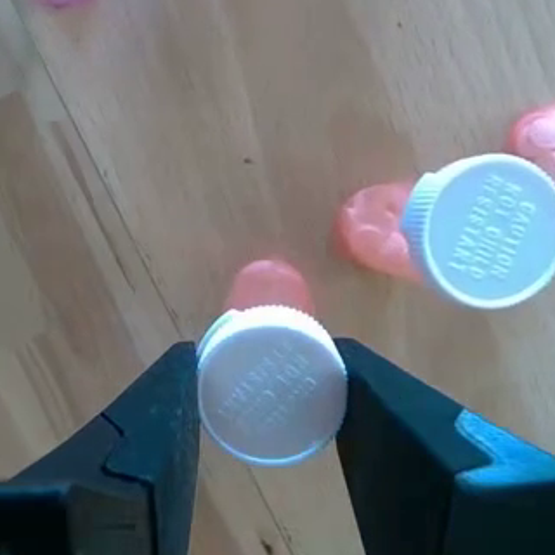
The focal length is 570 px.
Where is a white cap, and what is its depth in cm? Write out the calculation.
Location: (484, 222)
Edge pixels: (460, 160), (517, 301)
Apparent size = √((517 - 460)² + (301 - 160)²) = 152 px
Actual size ≈ 2.7 cm
Distance = focal length × actual size / apparent size = 570 × 2.7 / 152 = 10.1 cm
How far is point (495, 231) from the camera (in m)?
0.096
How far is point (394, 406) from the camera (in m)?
0.077
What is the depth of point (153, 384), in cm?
8.4
